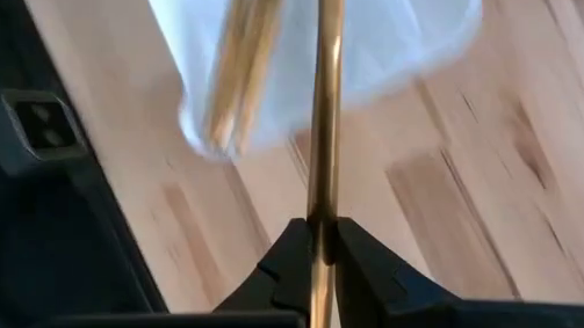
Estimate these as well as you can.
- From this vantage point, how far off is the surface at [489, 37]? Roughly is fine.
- 224 millimetres
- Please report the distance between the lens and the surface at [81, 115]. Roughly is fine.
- 273 millimetres
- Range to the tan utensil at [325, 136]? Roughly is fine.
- 105 millimetres
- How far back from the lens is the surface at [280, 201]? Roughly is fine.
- 253 millimetres
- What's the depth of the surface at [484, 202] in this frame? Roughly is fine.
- 231 millimetres
